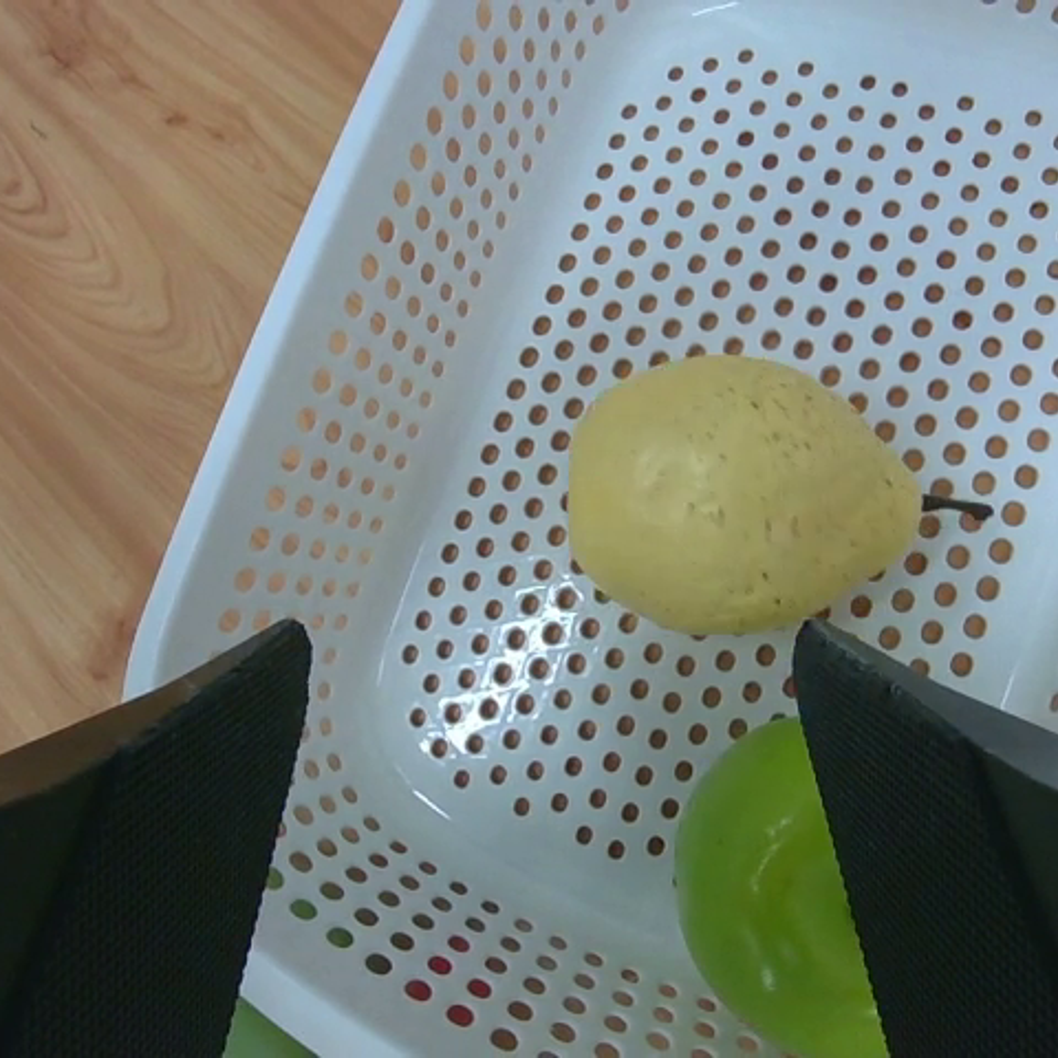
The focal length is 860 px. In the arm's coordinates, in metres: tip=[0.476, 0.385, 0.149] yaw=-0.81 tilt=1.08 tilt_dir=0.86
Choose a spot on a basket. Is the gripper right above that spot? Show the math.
Basket: pixel (981, 210)
Going straight down, the gripper lands at: (628, 668)
Offset right in the image ≈ 0.115 m
Offset up in the image ≈ 0.141 m
Image right, in the arm's axes = (cos(yaw), sin(yaw)) = (cos(-0.81), sin(-0.81)) = (0.689, -0.724)
Image up, in the arm's axes = (-sin(yaw), cos(yaw)) = (0.724, 0.689)
Move = offset right × image right + offset up × image up = 0.115 × (0.689, -0.724) + 0.141 × (0.724, 0.689) = (0.181, 0.014) m
New position = tip + move = (0.476, 0.385) + (0.181, 0.014) = (0.657, 0.399) m
Length of the move = √(0.181² + 0.014²) = 0.182 m
Lined up (within 0.02 m)? 0.182 ≥ 0.02, so no
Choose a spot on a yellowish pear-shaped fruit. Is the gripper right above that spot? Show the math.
Yellowish pear-shaped fruit: pixel (737, 497)
Going straight down, the gripper lands at: (628, 668)
Offset right in the image ≈ 0.034 m
Offset up in the image ≈ 0.037 m
Image right, in the arm's axes = (cos(yaw), sin(yaw)) = (cos(-0.81), sin(-0.81)) = (0.689, -0.724)
Image up, in the arm's axes = (-sin(yaw), cos(yaw)) = (0.724, 0.689)
Move = offset right × image right + offset up × image up = 0.034 × (0.689, -0.724) + 0.037 × (0.724, 0.689) = (0.050, 0.001) m
New position = tip + move = (0.476, 0.385) + (0.050, 0.001) = (0.526, 0.386) m
Length of the move = √(0.050² + 0.001²) = 0.050 m
Lined up (within 0.02 m)? 0.050 ≥ 0.02, so no
